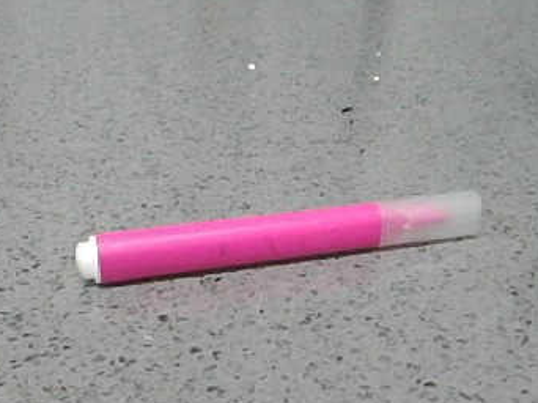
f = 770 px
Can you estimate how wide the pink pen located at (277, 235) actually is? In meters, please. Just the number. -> 0.016
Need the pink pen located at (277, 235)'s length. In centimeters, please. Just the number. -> 13.6
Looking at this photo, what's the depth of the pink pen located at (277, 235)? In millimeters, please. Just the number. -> 244
